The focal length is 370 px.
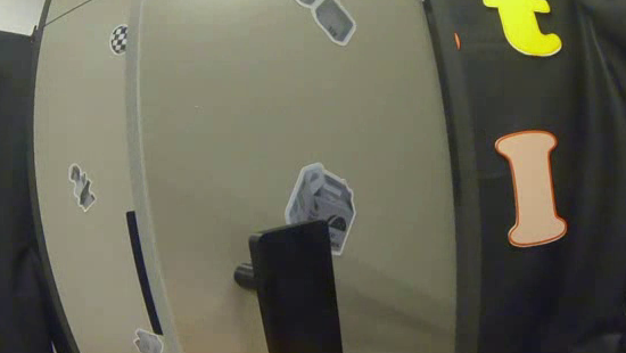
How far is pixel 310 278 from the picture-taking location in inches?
4.08

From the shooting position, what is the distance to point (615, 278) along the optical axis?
0.216m

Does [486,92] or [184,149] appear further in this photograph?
[486,92]

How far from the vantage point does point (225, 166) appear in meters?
0.109

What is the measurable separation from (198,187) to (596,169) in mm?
300

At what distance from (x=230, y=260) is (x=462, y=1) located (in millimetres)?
332

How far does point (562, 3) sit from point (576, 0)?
0.019 m

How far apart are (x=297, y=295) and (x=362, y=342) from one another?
0.120 feet

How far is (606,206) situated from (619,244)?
0.127ft

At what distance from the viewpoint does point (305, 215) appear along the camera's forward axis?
111 millimetres

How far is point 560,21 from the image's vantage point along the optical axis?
25.5cm

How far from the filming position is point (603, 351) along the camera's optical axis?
0.202 meters

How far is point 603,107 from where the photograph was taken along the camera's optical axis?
237 millimetres

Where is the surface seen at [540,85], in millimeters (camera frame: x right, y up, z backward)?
(192, 96, -263)

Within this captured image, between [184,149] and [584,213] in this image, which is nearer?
[184,149]

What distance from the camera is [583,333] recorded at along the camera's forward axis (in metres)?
0.222

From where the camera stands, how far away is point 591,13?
0.238 meters

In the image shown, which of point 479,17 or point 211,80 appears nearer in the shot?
point 211,80

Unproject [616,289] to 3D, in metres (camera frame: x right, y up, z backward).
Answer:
(0.255, -0.096, -0.213)

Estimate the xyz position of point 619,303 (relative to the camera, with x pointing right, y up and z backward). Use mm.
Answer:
(258, -109, -207)

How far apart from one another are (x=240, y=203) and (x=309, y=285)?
0.035 meters
